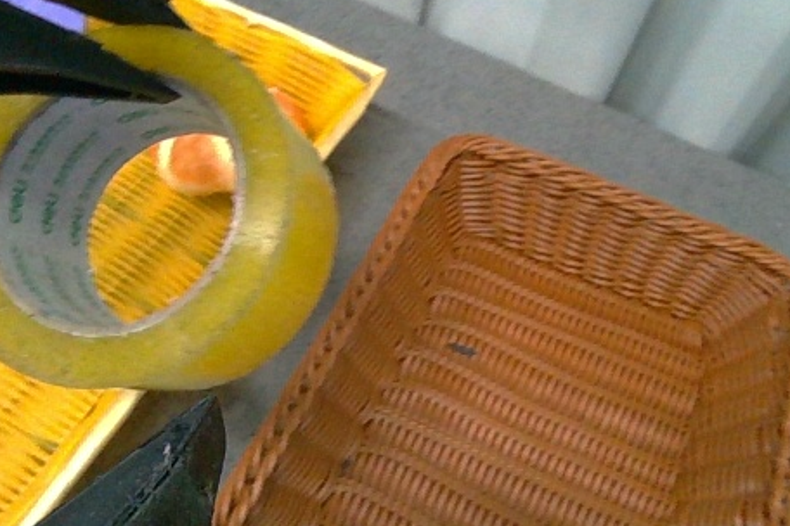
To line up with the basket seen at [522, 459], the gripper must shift right.
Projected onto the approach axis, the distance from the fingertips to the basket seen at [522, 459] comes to 0.192 meters.
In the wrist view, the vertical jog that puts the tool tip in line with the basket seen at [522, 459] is 0.210 meters down.
